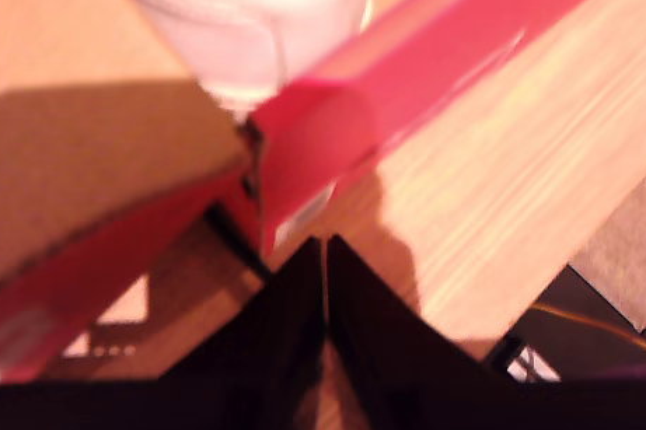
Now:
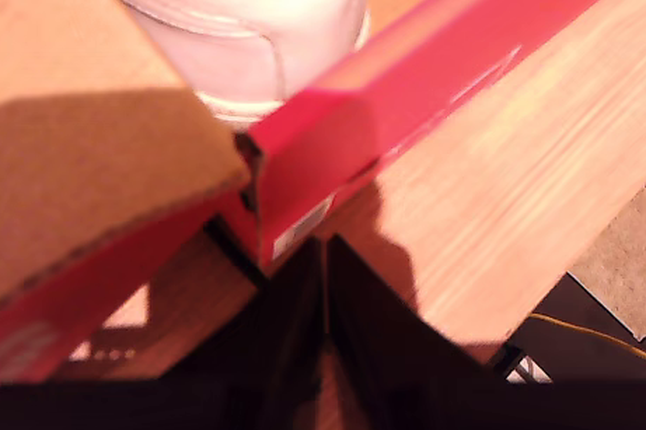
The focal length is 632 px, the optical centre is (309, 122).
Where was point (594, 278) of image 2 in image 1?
[595, 269]
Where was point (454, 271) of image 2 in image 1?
[456, 260]
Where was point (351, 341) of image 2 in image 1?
on the gripper
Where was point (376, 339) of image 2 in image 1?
on the gripper
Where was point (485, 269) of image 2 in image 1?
[487, 258]
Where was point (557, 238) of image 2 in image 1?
[559, 227]
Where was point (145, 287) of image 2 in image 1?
[144, 278]
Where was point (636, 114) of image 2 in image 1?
[640, 102]
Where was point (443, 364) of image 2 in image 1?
on the gripper
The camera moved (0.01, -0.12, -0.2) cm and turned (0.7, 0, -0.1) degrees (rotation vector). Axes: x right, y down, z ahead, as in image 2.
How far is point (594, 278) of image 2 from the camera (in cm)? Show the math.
In image 1: (595, 269)
Lens distortion: small
Without the rotation = (595, 269) rotated by (-0.7, 0, 0.1) degrees = (596, 278)
Disparity in x = 596 − 594 = 2 px, too small to triangulate
Depth by eye ≈ 107.6 cm
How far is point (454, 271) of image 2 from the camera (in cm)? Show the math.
In image 1: (456, 260)
Lens distortion: small
Without the rotation = (456, 260) rotated by (-0.7, 0, 0.1) degrees = (456, 268)
Disparity in y = 268 − 271 = -3 px, too small to triangulate
Depth by eye ≈ 19.5 cm
